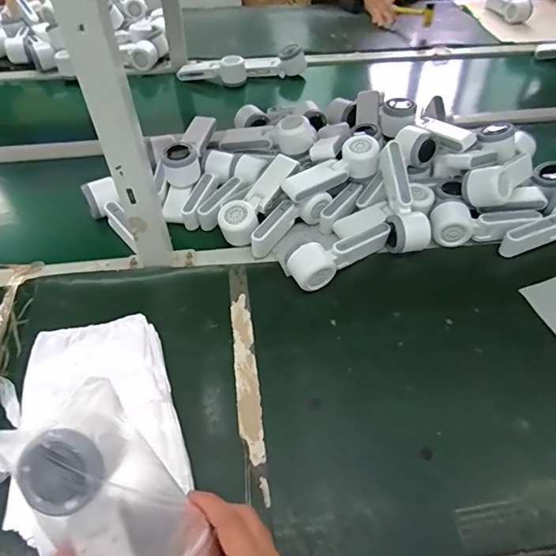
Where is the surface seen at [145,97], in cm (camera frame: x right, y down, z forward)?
(-33.9, -46.3, 113.1)

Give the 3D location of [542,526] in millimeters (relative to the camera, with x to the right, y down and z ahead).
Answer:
(265, 249, 442)

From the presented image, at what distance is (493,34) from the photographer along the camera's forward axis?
4.379 ft

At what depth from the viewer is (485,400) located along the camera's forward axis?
0.521 m

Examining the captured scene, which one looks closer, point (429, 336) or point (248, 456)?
point (248, 456)

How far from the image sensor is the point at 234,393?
531 mm

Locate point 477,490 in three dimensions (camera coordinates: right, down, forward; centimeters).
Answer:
(21.0, 22.4, 46.5)

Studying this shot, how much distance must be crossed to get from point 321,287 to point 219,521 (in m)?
0.365

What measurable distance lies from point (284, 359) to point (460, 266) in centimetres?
33.1

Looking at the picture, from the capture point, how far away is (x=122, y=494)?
330 millimetres

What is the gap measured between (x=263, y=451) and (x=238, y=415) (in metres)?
0.051

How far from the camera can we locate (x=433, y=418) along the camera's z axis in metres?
0.508

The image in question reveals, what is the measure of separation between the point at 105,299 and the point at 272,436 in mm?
297

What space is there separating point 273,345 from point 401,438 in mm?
189

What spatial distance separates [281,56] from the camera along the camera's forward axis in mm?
1062

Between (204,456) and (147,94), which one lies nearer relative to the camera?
(204,456)

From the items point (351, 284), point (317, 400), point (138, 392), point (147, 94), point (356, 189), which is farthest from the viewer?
point (147, 94)

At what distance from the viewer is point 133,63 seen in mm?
1055

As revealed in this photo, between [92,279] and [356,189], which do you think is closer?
[92,279]

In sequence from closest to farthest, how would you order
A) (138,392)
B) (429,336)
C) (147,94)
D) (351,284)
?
(138,392) → (429,336) → (351,284) → (147,94)

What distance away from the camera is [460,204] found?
0.666m

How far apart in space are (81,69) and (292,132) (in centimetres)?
36.9

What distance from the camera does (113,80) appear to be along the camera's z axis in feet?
1.492
